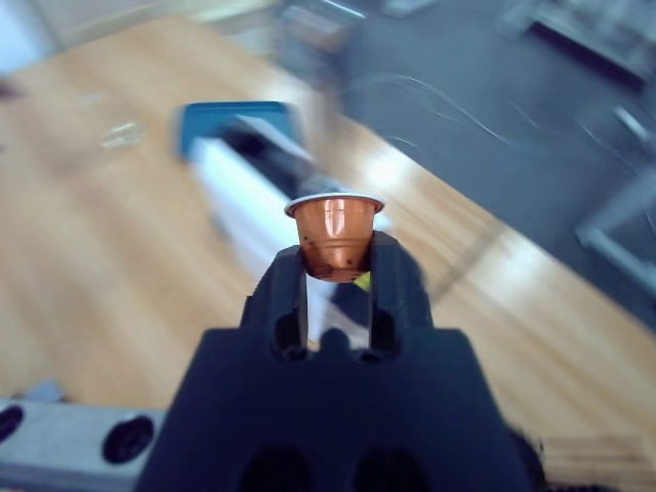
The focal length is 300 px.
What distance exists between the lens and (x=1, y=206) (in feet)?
1.58

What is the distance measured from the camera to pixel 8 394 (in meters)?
0.36

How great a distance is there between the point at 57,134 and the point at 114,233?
0.930 feet

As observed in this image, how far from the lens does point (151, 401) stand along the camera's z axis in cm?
37.5

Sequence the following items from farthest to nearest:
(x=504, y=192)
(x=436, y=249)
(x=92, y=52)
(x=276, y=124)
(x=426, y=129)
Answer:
(x=426, y=129) > (x=504, y=192) > (x=92, y=52) > (x=276, y=124) > (x=436, y=249)

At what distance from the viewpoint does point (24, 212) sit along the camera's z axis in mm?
482

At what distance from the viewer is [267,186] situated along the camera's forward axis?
0.948ft

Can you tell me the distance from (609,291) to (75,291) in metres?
1.99

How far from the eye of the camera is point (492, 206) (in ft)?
5.36

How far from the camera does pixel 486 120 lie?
1997 mm

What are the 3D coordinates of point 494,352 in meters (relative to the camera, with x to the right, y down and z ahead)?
(0.239, 0.139, 0.458)

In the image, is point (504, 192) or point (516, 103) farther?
point (516, 103)

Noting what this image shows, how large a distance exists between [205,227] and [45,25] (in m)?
0.91

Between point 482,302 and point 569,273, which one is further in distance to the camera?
point 569,273

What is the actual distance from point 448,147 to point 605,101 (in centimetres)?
157.3

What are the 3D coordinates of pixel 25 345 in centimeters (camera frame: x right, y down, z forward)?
(-40.7, 11.3, 38.6)

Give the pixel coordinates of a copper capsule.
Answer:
(335, 233)

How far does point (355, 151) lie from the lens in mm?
633
